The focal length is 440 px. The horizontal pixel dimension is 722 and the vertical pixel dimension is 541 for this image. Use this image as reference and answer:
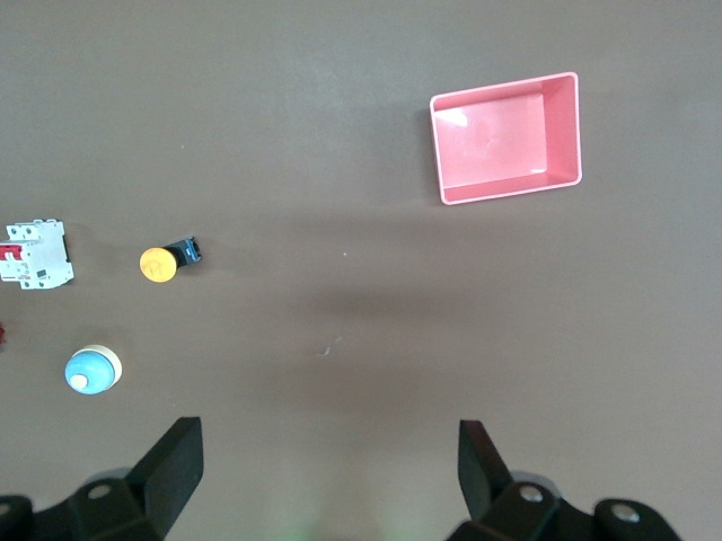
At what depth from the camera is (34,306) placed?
0.572 meters

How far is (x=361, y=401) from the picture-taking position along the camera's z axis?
599 millimetres

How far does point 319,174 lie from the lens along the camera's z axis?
518mm

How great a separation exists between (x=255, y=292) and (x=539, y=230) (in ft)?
1.189

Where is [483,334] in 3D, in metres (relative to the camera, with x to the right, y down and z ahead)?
(0.156, 0.081, 0.568)

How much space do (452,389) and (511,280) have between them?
168 mm

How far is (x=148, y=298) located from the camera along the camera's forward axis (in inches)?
22.25

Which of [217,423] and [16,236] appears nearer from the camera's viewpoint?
[16,236]

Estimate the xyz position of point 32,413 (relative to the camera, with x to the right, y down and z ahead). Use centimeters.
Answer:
(-47.3, 20.1, 61.6)

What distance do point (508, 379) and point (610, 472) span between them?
0.717ft

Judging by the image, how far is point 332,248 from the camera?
0.542 meters

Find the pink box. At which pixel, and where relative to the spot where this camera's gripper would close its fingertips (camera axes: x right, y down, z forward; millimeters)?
(505, 189), offset (166, -150, 312)

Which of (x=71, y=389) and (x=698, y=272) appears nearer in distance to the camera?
(x=698, y=272)

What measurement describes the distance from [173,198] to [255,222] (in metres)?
0.104

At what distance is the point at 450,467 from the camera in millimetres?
624

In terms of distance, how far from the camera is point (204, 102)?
1.637 feet

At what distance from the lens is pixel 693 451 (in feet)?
1.994

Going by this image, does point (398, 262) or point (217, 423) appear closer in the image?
point (398, 262)

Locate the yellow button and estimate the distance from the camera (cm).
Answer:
[158, 263], 47.2 cm
